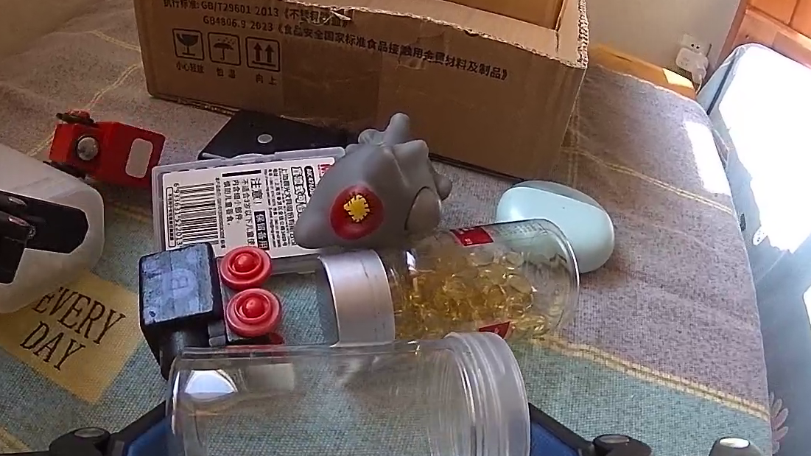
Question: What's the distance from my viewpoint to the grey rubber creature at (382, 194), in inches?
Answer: ~7.4in.

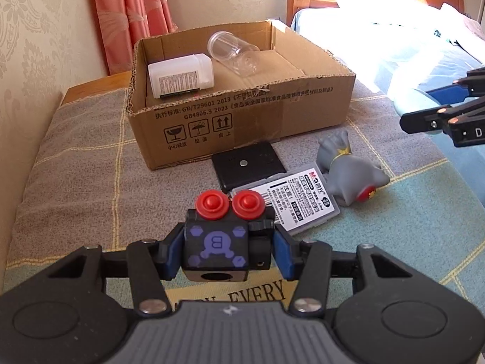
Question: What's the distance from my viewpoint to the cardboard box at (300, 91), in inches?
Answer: ~10.2in.

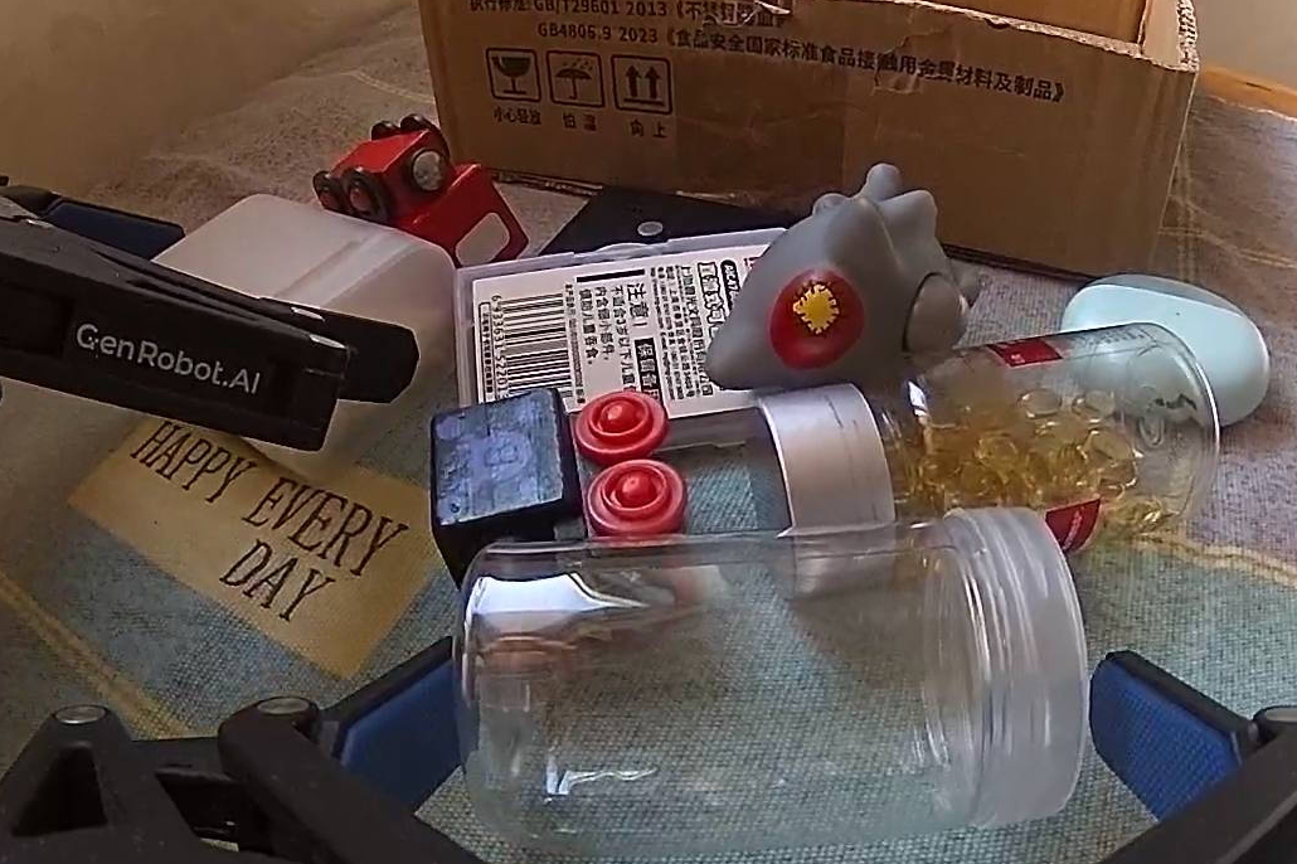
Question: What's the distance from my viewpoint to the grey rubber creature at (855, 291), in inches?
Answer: ~7.1in.

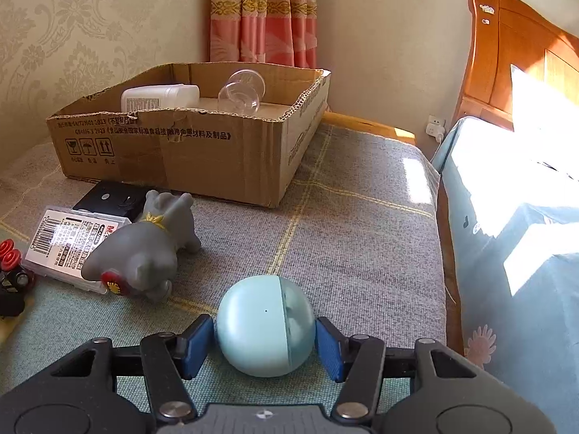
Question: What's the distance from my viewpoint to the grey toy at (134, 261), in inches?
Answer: ~5.7in.

